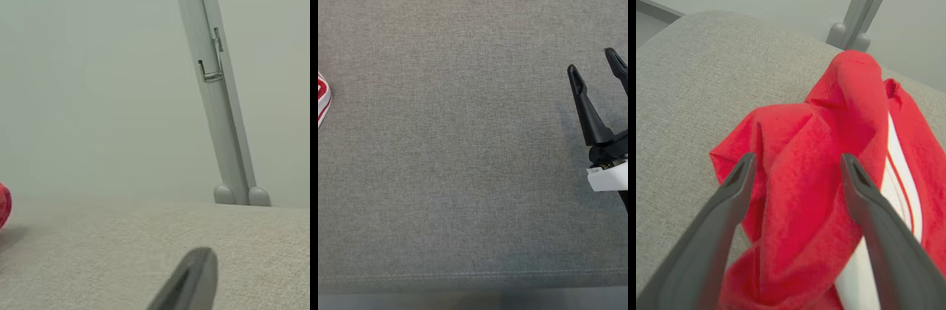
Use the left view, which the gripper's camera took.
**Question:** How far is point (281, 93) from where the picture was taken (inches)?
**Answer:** 25.8 inches

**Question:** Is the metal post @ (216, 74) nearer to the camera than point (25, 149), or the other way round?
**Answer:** the metal post @ (216, 74)

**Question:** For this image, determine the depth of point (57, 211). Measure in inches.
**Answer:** 20.5 inches

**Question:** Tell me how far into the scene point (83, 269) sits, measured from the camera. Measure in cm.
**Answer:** 35.4 centimetres

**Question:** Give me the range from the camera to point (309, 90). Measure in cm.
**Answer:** 62.3 centimetres

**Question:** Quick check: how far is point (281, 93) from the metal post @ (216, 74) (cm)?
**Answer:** 10.8 centimetres

